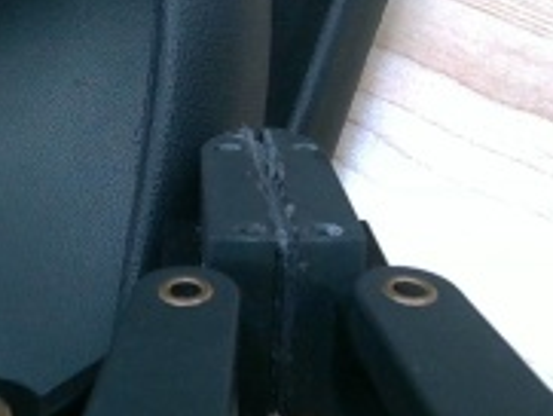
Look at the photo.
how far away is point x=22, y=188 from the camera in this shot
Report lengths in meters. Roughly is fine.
Point x=22, y=188 sits about 0.16 meters away.
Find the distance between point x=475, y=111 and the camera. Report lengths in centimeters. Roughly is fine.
About 15 centimeters.
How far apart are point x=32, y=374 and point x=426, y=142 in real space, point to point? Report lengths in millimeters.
About 98 millimeters apart.
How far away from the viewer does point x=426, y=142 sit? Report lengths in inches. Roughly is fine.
Around 6 inches.
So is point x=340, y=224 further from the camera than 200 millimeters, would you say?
nope
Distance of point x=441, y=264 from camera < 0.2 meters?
yep
